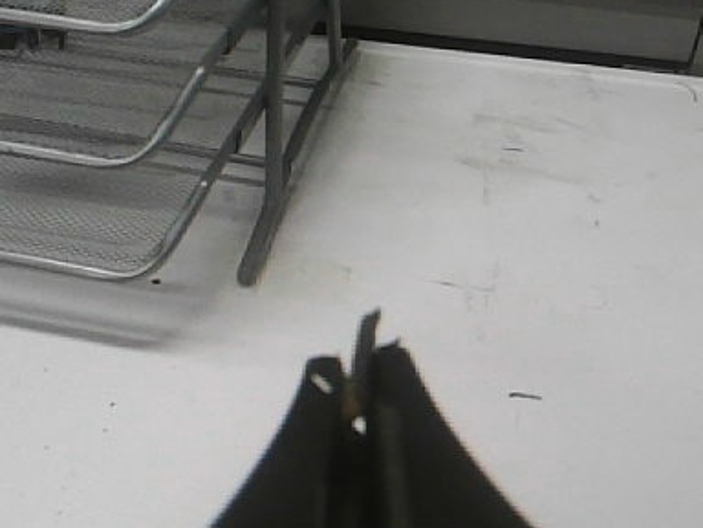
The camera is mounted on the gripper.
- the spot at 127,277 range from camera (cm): 42.2
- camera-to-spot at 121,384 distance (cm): 43.2
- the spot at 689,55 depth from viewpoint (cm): 67.1
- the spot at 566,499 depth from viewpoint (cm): 39.6
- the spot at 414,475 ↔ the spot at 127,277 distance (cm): 35.5
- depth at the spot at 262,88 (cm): 49.3
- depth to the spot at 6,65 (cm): 62.6
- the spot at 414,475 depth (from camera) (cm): 8.5
